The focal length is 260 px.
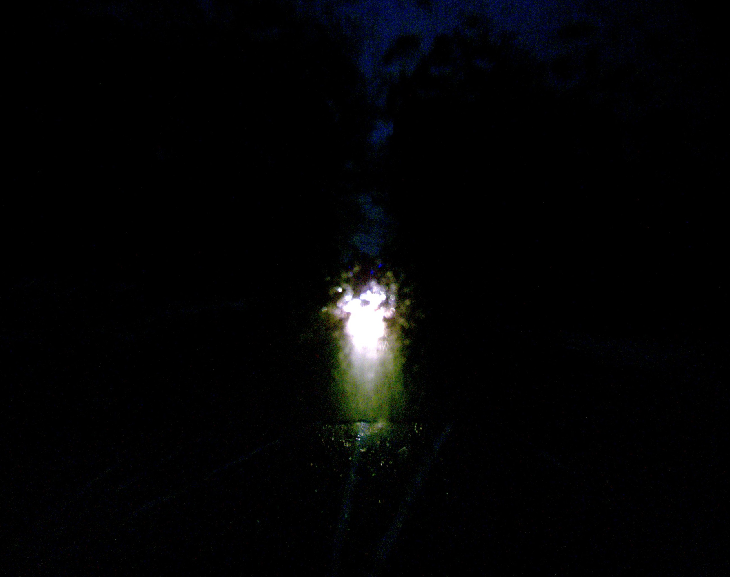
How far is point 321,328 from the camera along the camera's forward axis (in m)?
11.0

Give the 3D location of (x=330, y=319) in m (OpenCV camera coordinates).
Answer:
(-1.95, 1.54, 13.87)

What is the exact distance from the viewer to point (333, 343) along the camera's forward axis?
27.6ft

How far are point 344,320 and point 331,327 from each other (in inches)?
126

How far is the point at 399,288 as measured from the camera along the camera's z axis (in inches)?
2817

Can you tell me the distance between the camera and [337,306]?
2551 centimetres

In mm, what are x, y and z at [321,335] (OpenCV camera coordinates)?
(-1727, 1699, 9926)

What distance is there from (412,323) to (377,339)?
4.25 meters

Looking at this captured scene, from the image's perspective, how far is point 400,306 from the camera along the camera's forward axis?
77.5ft

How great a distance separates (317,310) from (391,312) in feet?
22.3

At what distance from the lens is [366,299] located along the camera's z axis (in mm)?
19182

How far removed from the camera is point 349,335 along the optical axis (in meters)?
9.67

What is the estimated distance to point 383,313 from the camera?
17.6m

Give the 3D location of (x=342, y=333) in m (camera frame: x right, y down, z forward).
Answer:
(-0.95, 1.67, 10.17)

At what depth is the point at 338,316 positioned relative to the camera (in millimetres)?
15924

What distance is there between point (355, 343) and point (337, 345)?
55 cm

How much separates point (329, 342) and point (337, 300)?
62.3 ft
